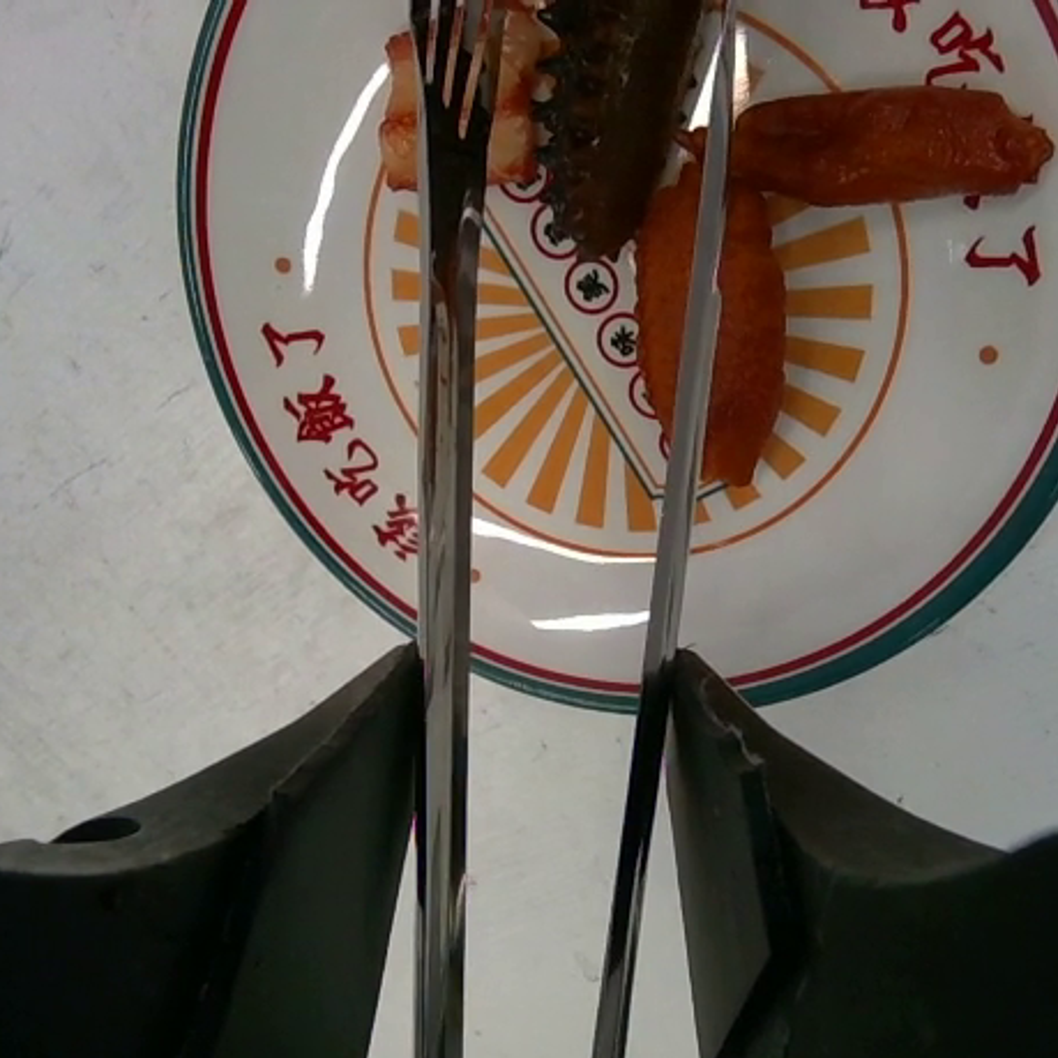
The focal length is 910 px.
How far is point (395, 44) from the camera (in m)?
0.185
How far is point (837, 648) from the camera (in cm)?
21.1
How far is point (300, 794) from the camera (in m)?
0.085
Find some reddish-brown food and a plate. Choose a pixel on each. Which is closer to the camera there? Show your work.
Reddish-brown food: pixel (923, 139), depth ≈ 15.7 cm
Plate: pixel (955, 323), depth ≈ 18.4 cm
Compare the depths: 15.7 < 18.4
Closer: reddish-brown food
